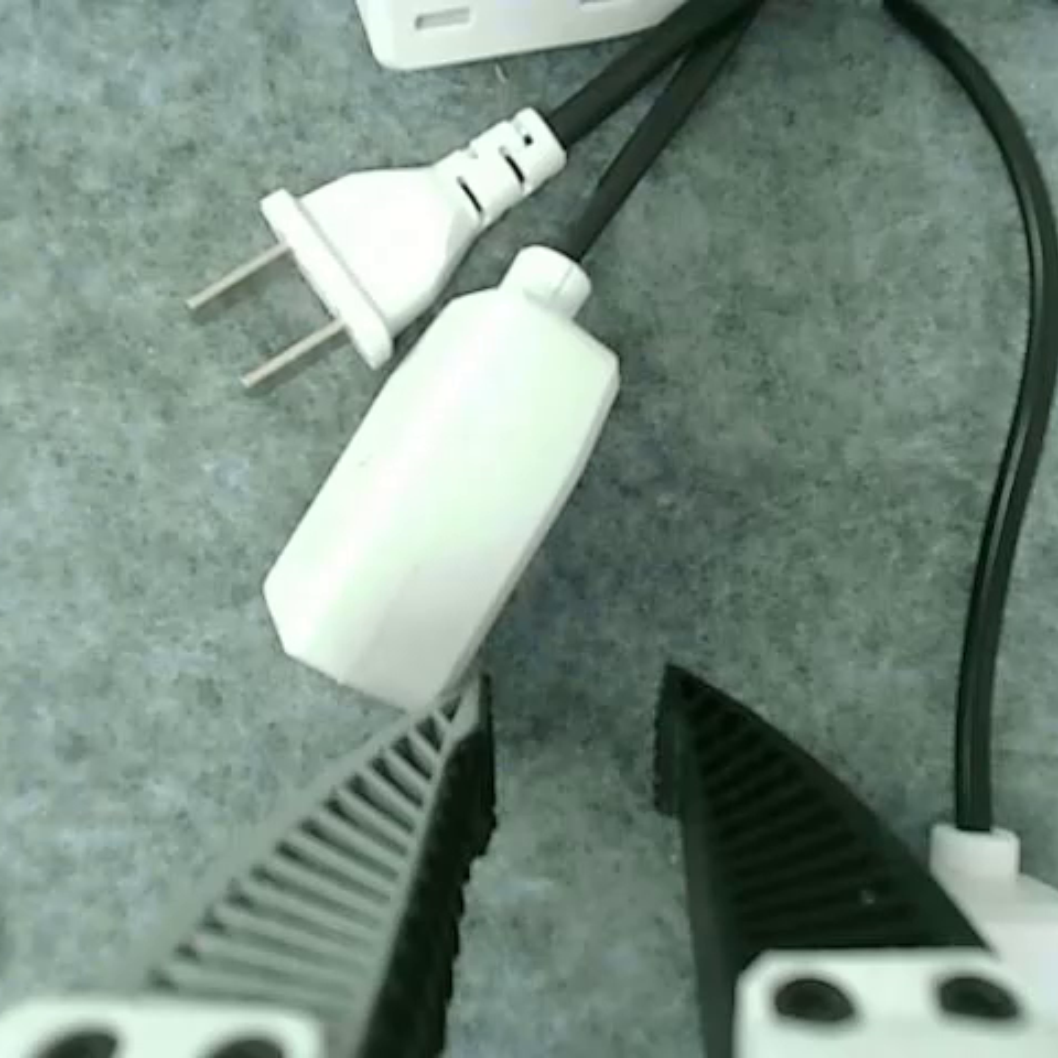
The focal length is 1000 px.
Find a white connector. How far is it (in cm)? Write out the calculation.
Location: (389, 585)
Endpoints: (333, 678), (578, 269)
Size in the image = sqrt((578 - 333)**2 + (678 - 269)**2) = 477 px
Real size ~ 5.5 cm
Depth = focal length * real size / size in the image = 1000 * 5.5 / 477 = 11.5 cm
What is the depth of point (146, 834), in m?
0.145
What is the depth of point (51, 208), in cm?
13.3
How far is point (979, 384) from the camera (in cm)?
15.0
